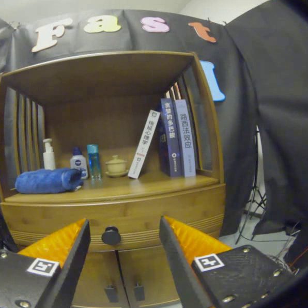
Tell me the distance from the viewpoint to the slim teal bottle seen at x=93, y=161. [cm]
Roughly 57.2 centimetres.

how far the rolled blue towel seen at x=48, y=181 from the round dark knob seen at x=111, y=236
[cm]
Roughly 21.4 centimetres.

The white book seen at x=144, y=143 farther than the rolled blue towel seen at x=48, y=181 by (cm)?
Roughly 17.7 centimetres.

Work out how far the white book seen at x=144, y=143 is from the small cream lidded pot seen at x=116, y=165. [cm]
Roughly 13.9 centimetres.

Please report the distance between the lens and the small cream lidded pot seen at x=116, y=165. [cm]
Roughly 57.0 centimetres.

Tell me the distance from the viewpoint to the surface at x=42, y=51. [cm]
Roughly 65.1 centimetres.

